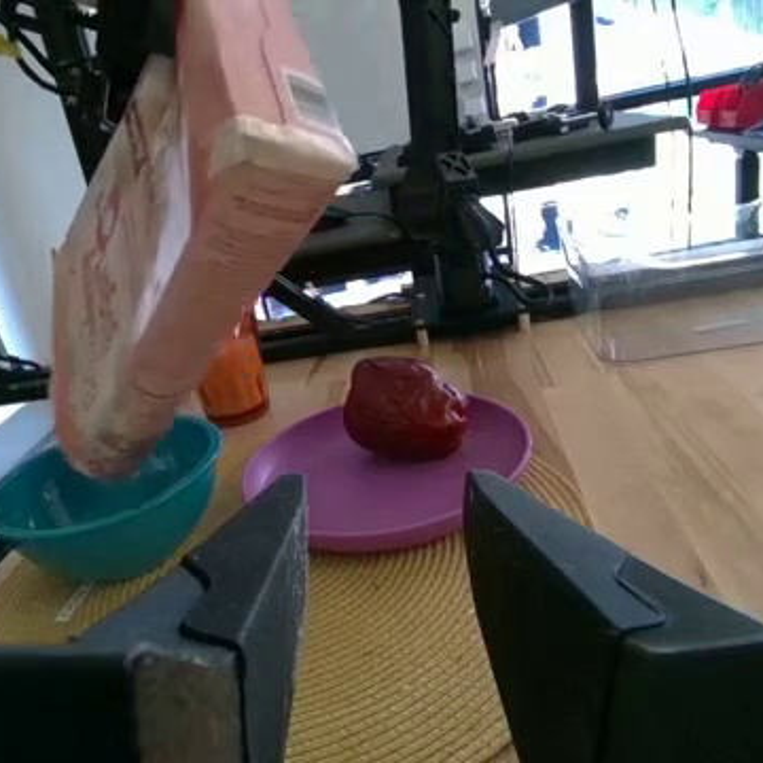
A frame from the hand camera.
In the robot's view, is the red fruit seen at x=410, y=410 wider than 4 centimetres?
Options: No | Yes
Yes
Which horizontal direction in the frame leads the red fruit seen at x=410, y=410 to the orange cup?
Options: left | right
left
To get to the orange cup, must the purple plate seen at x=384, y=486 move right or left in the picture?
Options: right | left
left
